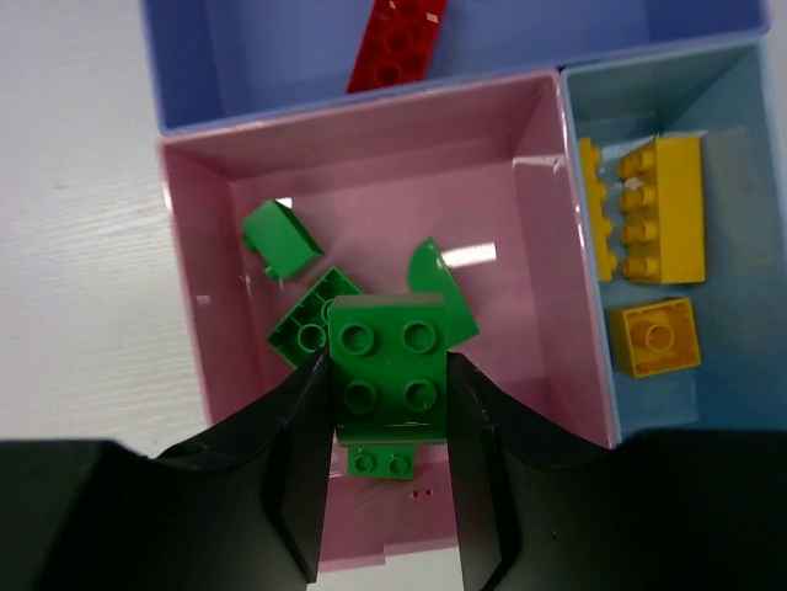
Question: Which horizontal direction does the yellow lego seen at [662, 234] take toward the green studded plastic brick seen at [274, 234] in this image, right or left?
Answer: Left

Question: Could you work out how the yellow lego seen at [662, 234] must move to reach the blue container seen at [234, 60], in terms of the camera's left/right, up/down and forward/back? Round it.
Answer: Left by 20 cm; up by 9 cm; forward by 3 cm

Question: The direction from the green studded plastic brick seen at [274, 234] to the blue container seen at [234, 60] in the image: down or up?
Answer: Up

